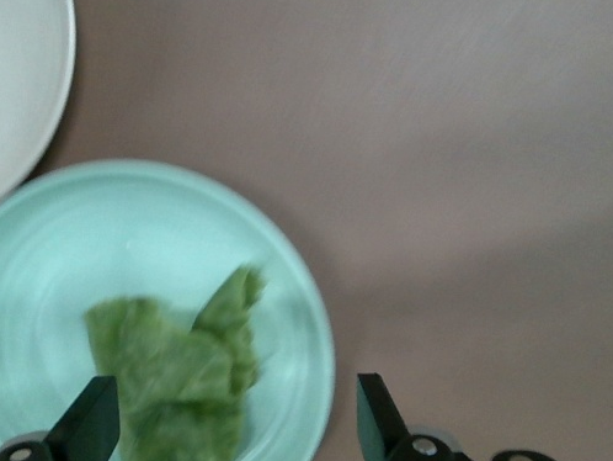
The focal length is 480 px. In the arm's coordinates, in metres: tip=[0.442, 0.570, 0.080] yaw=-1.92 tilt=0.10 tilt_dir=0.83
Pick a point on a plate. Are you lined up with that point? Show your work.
Plate: pixel (91, 232)
Where the gripper would land: (258, 323)
Offset right in the image ≈ -0.083 m
Offset up in the image ≈ 0.046 m
Image right, in the arm's axes = (cos(yaw), sin(yaw)) = (cos(-1.92), sin(-1.92)) = (-0.342, -0.940)
Image up, in the arm's axes = (-sin(yaw), cos(yaw)) = (0.940, -0.342)
Move = offset right × image right + offset up × image up = -0.083 × (-0.342, -0.940) + 0.046 × (0.940, -0.342) = (0.072, 0.062) m
New position = tip + move = (0.442, 0.570) + (0.072, 0.062) = (0.514, 0.632) m
Distance to move = √(0.072² + 0.062²) = 0.095 m
Lined up (within 0.02 m)? 0.095 ≥ 0.02, so no
